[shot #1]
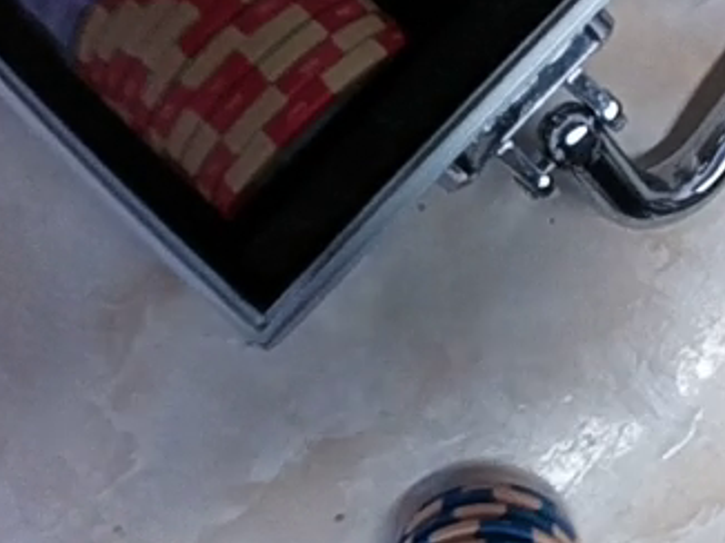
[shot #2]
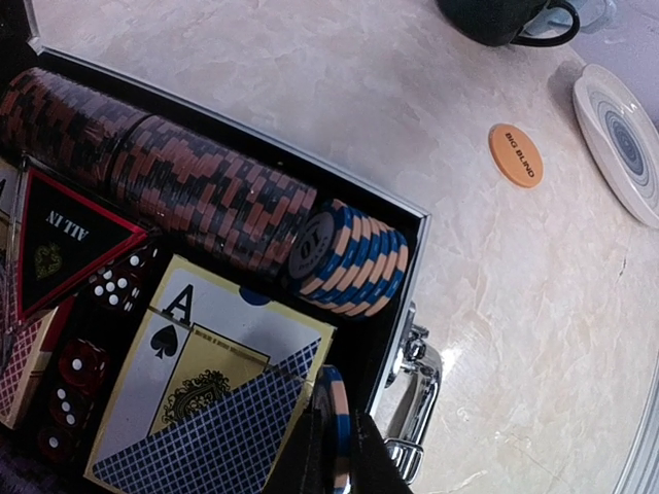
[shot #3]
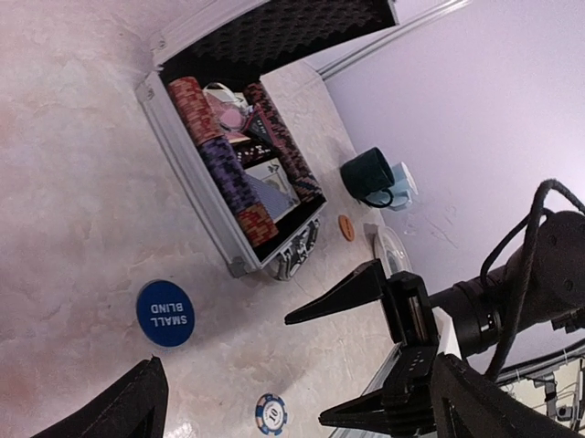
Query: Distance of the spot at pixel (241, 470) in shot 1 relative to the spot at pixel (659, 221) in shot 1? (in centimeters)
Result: Just about 10 cm.
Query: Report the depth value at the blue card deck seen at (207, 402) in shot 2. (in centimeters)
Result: I'd estimate 11 cm.
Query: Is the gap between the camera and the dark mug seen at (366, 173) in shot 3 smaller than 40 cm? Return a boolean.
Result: False
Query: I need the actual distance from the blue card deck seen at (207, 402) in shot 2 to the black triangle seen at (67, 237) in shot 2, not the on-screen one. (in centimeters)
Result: ~8 cm
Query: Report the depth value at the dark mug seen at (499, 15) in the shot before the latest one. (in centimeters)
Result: 22 cm.
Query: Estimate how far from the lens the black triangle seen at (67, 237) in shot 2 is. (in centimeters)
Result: Around 11 cm.
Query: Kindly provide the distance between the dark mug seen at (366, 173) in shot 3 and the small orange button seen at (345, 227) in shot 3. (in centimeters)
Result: It comes to 14 cm.
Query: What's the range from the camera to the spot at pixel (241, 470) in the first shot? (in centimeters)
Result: Depth: 16 cm.
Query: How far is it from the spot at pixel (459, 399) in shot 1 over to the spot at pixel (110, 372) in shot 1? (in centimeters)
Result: approx 7 cm
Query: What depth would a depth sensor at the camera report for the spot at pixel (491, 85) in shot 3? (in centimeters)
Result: The spot at pixel (491, 85) in shot 3 sits about 69 cm away.
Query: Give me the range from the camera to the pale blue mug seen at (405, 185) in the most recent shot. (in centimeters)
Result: About 65 cm.
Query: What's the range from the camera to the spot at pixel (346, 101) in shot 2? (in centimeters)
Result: Around 19 cm.
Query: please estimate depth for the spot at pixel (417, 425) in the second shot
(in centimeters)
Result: About 14 cm.
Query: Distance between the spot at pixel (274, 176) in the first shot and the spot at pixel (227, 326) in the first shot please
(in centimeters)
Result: approx 5 cm
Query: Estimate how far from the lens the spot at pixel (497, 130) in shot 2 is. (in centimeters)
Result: Maybe 22 cm.
